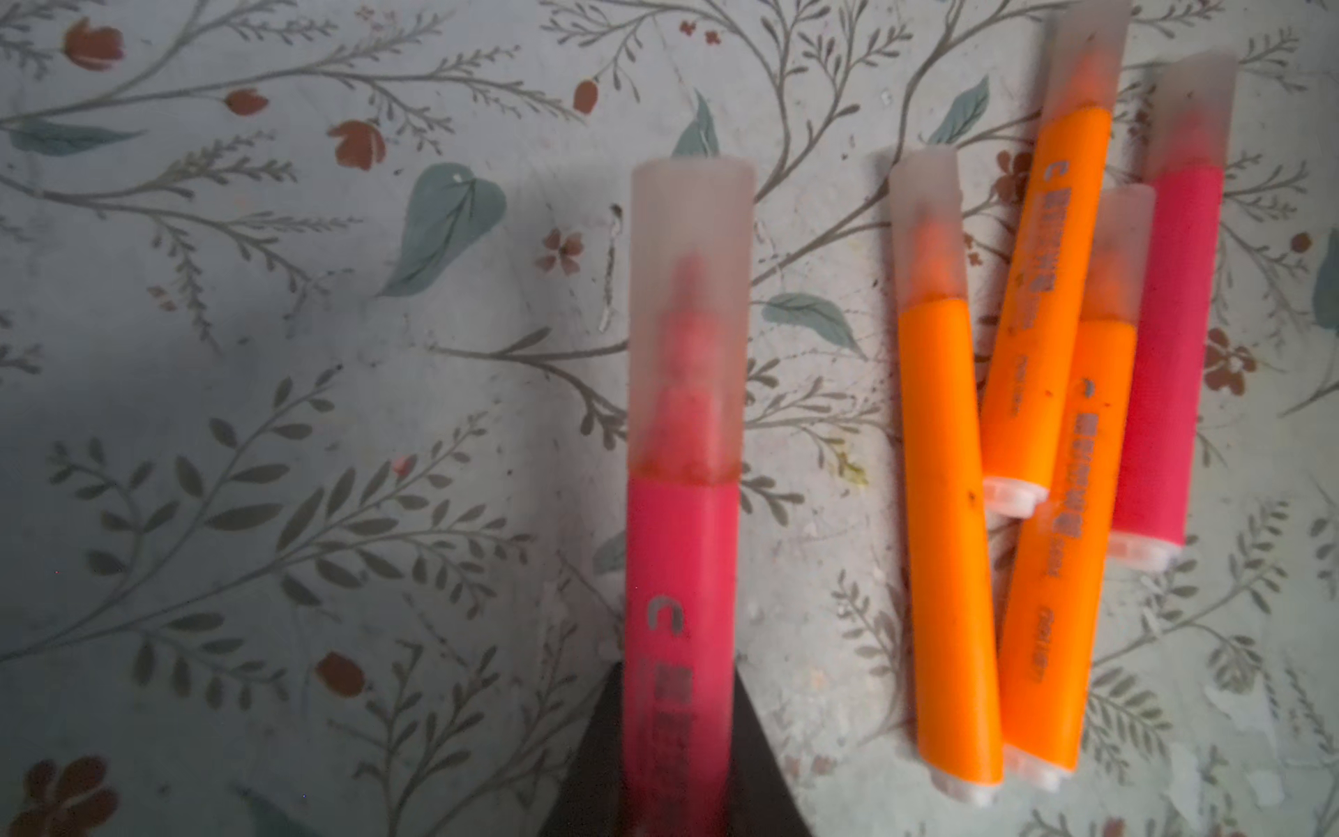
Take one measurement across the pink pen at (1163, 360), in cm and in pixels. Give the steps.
Physical span ≈ 13.6 cm
Opposite edges: (1141, 569), (1197, 54)
Span in the image = √((1197 − 1141)² + (569 − 54)²) = 518 px
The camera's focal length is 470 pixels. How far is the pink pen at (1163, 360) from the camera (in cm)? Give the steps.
Depth = focal length × physical span / span in the image = 470 × 13.6 / 518 = 12.3 cm
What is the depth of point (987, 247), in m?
0.126
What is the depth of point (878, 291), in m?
0.118
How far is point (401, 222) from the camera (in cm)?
10.4
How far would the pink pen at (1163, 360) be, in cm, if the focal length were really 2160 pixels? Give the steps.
Depth = focal length × physical span / span in the image = 2160 × 13.6 / 518 = 56.7 cm
